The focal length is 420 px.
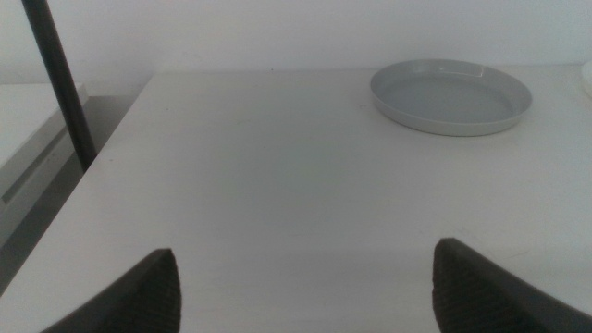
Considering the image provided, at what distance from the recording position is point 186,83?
0.602 metres

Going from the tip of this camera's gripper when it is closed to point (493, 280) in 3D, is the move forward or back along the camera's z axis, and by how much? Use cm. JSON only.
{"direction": "back", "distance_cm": 2.9}

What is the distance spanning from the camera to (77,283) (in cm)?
29.8

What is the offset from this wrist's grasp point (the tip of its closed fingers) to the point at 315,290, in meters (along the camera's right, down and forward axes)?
(0.007, 0.055, 0.168)

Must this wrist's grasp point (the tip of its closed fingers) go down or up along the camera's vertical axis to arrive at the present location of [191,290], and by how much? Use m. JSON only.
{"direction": "down", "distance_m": 0.056}

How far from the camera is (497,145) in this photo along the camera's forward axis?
1.444 ft

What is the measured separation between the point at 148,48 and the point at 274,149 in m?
0.293

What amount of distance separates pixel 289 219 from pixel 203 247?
7.4 cm

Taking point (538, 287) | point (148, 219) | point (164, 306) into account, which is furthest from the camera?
point (148, 219)

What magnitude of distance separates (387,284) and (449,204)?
4.34 inches

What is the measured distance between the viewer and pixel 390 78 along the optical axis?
1.885 feet

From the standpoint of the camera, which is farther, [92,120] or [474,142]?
[92,120]

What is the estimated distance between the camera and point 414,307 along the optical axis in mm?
274

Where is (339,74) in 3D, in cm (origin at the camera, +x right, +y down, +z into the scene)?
(5.7, -13.9, 61.9)

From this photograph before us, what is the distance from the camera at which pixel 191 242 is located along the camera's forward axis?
330mm

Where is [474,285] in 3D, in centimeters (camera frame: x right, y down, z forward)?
(3.9, 2.6, 9.4)

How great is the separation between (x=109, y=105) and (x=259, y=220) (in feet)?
1.404

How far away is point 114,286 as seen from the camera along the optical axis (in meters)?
0.093

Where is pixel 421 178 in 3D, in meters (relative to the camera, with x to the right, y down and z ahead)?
(0.114, 0.009, 0.396)

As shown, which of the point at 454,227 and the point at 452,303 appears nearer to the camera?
the point at 452,303

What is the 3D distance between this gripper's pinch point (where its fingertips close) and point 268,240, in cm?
21.5

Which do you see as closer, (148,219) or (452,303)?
(452,303)

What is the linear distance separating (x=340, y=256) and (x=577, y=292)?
0.159m

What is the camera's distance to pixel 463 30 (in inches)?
23.16

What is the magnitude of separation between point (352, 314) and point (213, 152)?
24.1cm

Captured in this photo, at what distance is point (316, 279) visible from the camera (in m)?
0.296

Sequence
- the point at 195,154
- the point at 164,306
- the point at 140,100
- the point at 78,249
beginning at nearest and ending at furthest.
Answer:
the point at 164,306 → the point at 78,249 → the point at 195,154 → the point at 140,100
